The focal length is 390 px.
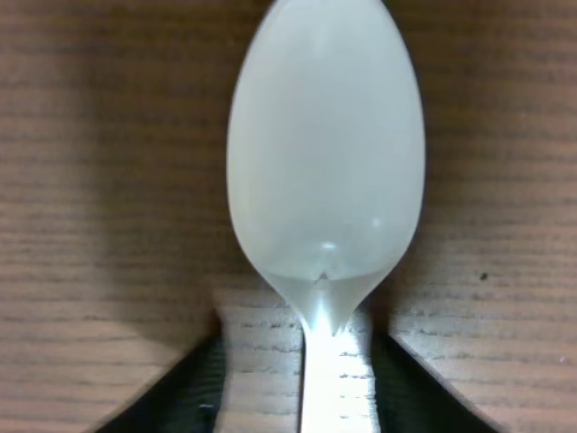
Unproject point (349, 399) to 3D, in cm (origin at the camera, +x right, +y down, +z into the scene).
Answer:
(1.6, 4.8, 10.2)

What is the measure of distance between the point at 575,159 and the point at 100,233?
3.89 inches

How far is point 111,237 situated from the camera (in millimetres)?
84

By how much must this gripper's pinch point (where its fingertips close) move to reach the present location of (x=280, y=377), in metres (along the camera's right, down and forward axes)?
(-0.002, 0.007, 0.003)

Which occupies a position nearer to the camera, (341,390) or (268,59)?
(268,59)

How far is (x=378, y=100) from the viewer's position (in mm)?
67

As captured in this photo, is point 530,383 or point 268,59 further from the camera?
point 530,383

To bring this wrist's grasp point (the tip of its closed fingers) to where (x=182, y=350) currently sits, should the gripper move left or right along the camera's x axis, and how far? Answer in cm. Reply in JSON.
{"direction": "left", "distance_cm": 2.6}

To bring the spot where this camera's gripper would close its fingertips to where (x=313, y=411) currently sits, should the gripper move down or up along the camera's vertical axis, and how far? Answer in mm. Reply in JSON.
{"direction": "down", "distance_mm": 18}

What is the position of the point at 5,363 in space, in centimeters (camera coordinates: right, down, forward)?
(-7.1, 3.7, 9.8)

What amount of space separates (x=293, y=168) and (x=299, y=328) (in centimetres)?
4.2

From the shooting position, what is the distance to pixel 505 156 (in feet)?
0.250

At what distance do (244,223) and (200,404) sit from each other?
0.118 feet

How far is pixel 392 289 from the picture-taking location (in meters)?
0.088

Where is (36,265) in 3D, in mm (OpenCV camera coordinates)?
(-56, 11, 87)

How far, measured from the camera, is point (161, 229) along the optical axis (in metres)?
0.083

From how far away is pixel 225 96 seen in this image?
0.072 m

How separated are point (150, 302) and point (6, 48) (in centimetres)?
5.7

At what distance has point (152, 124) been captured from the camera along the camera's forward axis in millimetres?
75

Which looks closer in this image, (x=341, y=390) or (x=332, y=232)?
(x=332, y=232)

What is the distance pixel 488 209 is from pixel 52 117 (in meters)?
0.088

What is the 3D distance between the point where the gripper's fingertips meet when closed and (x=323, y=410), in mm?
21

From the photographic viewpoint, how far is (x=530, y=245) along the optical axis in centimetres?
8.4

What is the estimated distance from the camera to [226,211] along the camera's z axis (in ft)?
0.267

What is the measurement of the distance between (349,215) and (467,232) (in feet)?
0.094
